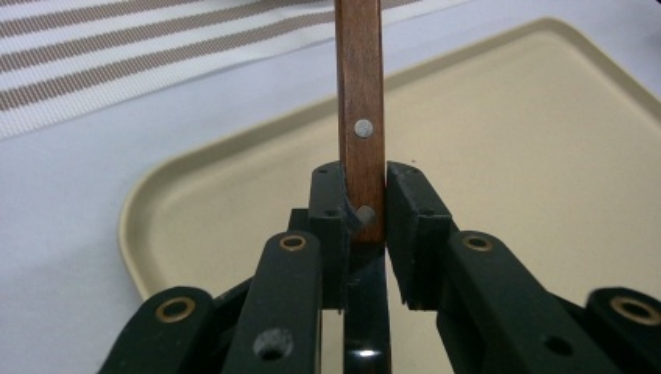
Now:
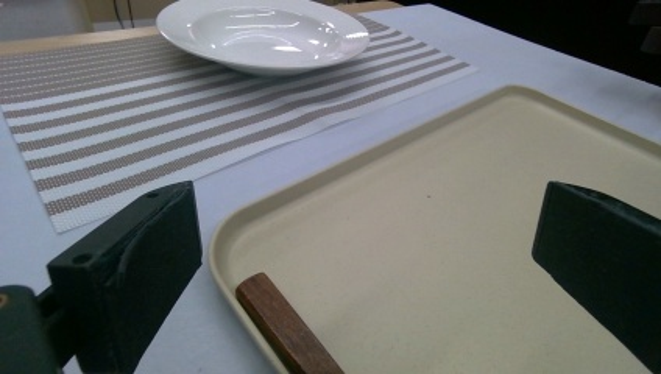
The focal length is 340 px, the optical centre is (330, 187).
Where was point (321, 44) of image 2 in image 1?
out of view
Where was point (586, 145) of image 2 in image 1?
[610, 114]
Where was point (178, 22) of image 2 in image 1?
out of view
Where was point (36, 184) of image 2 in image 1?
out of view
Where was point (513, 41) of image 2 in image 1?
out of view
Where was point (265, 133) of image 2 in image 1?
[227, 41]
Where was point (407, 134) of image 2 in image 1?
[407, 72]
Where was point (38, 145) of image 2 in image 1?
out of view
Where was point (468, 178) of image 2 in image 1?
[465, 141]
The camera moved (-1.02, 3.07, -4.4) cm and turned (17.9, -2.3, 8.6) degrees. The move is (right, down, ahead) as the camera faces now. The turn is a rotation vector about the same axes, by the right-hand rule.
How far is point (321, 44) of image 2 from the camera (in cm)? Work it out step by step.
Match in image 1: out of view, so can't triangulate
Depth ≈ 37.8 cm
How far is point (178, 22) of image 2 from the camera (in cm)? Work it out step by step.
Match in image 1: out of view, so can't triangulate
Depth ≈ 33.5 cm
